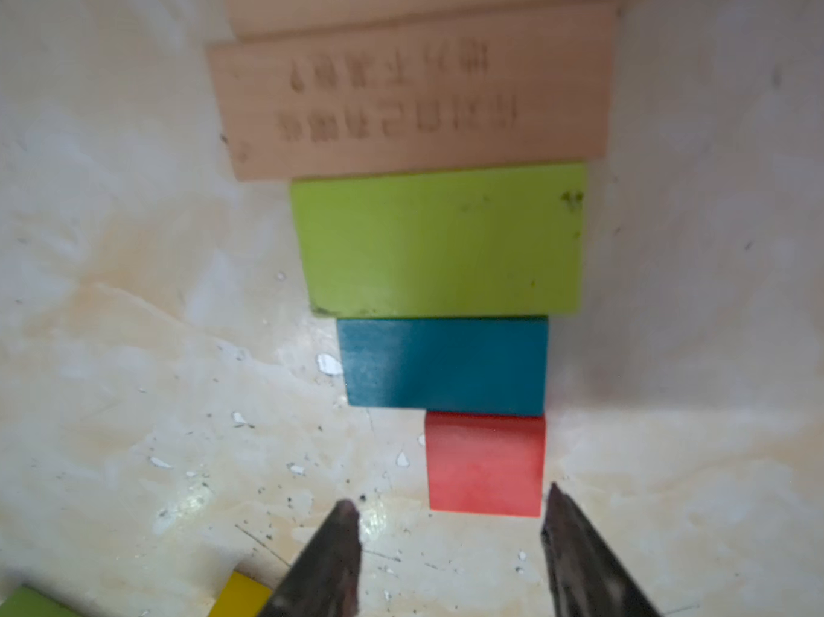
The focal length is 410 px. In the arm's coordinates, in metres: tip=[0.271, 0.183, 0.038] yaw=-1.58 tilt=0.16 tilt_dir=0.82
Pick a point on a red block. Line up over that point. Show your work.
Red block: pixel (486, 464)
Where the gripper would land: (462, 476)
Offset right in the picture ≈ 0.006 m
Offset up in the picture ≈ 0.004 m
Picture right, in the arm's axes = (cos(yaw), sin(yaw)) = (cos(-1.58), sin(-1.58)) = (-0.009, -1.000)
Picture up, in the arm's axes = (-sin(yaw), cos(yaw)) = (1.000, -0.009)
Move = offset right × picture right + offset up × picture up = 0.006 × (-0.009, -1.000) + 0.004 × (1.000, -0.009) = (0.004, -0.006) m
Goal = tip + move = (0.271, 0.183) + (0.004, -0.006) = (0.275, 0.177) m
Length of the move = √(0.004² + (-0.006)²) = 0.007 m
Lined up already (within 0.02 m)? 0.007 < 0.02, so yes
